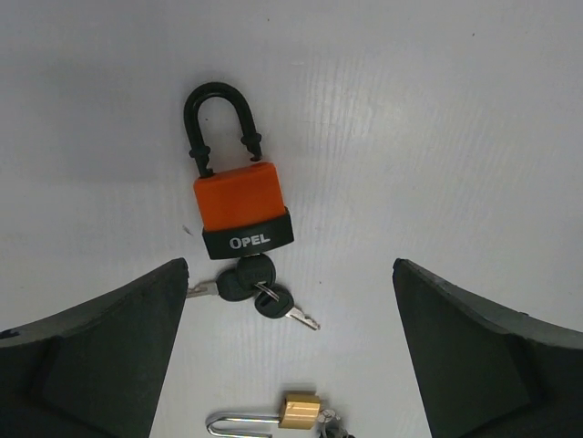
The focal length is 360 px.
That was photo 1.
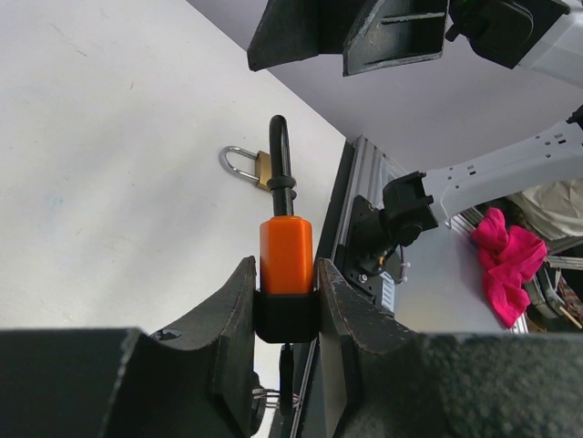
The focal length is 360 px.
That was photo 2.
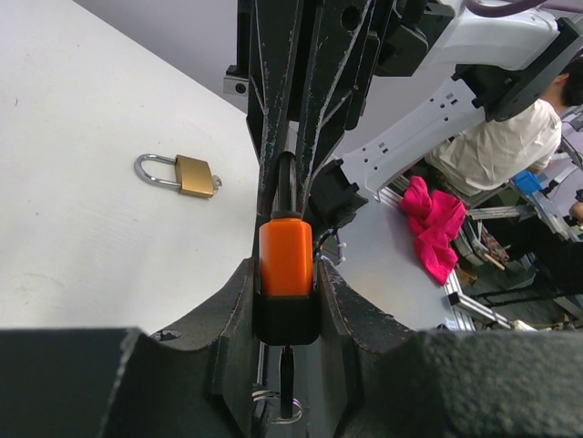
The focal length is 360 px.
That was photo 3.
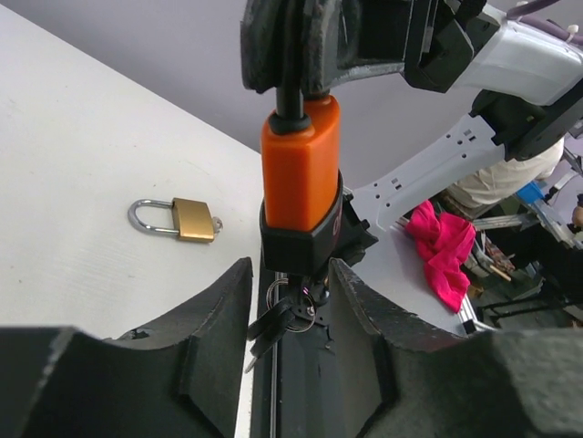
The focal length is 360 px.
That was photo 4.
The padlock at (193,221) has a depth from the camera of 493mm.
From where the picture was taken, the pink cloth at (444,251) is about 855mm away.
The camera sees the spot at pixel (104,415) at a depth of 39mm.
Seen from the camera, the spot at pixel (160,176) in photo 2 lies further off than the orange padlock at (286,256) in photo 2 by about 317mm.
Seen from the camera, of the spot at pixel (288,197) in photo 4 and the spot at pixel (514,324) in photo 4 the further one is the spot at pixel (514,324) in photo 4.
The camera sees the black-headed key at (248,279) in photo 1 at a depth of 198mm.
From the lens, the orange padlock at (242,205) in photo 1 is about 173mm away.
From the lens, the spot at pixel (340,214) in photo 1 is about 208mm away.
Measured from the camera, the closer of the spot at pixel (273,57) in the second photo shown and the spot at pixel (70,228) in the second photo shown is the spot at pixel (273,57) in the second photo shown.
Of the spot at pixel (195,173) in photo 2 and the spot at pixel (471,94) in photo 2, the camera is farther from the spot at pixel (471,94) in photo 2.
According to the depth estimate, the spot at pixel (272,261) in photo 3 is 122mm from the camera.
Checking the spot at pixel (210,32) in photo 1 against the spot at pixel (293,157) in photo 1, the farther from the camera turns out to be the spot at pixel (293,157) in photo 1.
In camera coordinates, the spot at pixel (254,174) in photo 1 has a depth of 171mm.
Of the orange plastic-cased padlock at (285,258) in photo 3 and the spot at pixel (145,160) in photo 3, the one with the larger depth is the spot at pixel (145,160) in photo 3.
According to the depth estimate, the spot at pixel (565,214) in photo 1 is 237mm from the camera.
